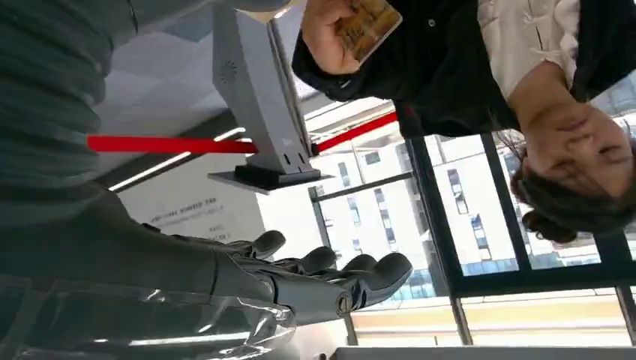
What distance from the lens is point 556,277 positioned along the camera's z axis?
2704 mm

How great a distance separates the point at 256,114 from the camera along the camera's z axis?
125.9 cm

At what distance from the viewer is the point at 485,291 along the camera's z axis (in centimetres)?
300.7

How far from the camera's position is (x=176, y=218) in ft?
12.519

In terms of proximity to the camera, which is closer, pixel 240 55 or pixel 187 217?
pixel 240 55

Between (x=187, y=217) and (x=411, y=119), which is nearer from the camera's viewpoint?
(x=411, y=119)

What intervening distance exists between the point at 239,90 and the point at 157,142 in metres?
0.435

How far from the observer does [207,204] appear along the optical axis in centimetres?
354.0

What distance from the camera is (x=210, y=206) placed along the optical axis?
3.517m

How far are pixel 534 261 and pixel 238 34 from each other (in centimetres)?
295.0

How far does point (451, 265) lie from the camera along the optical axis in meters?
3.142

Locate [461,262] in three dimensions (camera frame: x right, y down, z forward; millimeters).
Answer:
(1380, 775, 3118)

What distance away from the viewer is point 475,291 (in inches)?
120.21

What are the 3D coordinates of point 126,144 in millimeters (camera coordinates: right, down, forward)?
(-532, -106, 892)

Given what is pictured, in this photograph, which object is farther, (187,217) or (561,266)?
(187,217)

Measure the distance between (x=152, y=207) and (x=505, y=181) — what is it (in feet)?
12.823

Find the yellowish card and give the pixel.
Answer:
[365,25]

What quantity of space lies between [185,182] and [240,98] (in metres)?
2.676
